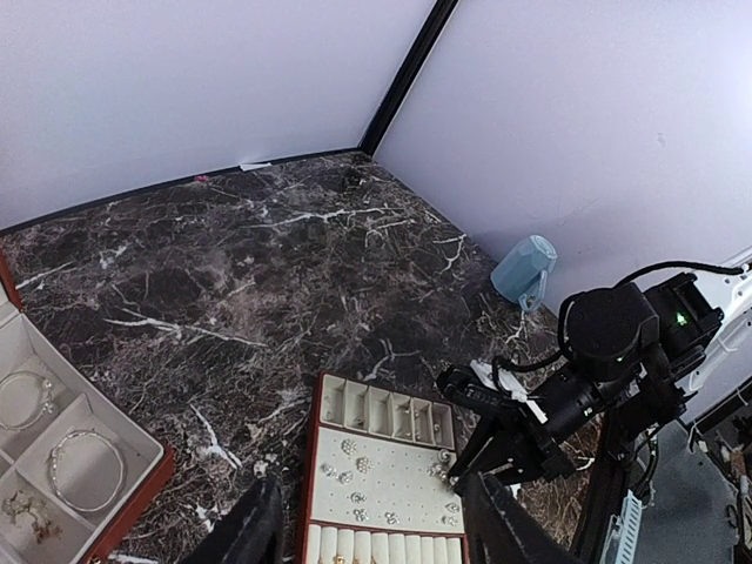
Would a 7 in advance of the TCP along its approach vector fall short of the jewelry seen at x=55, y=455? True or false?
Answer:
false
Going 3 in along the direction the fingers point: short of the box seen at x=111, y=461 still? True or false?
Answer:
true
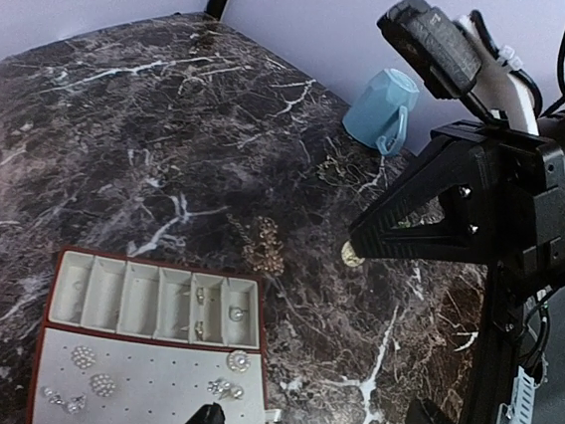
Would a 2 in advance of the TCP along its approach vector fall short of the cream slotted tray seen at x=162, y=327? True or false?
Answer:
true
Going 1.1 in along the direction the fingers point: short of the small sparkly stud seen at x=102, y=384 still? True or false?
Answer:
true
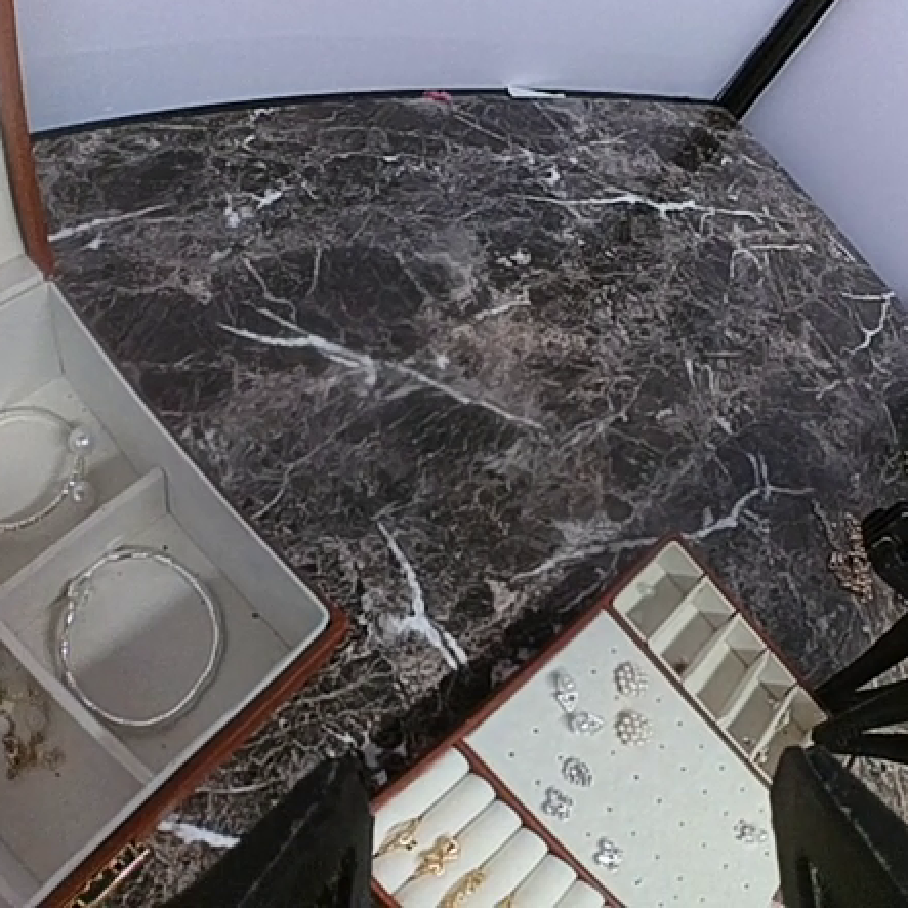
Would a 2 in advance of the TCP along its approach vector fall short of the reddish-brown jewelry box seen at x=23, y=837? True or false?
Answer:
false
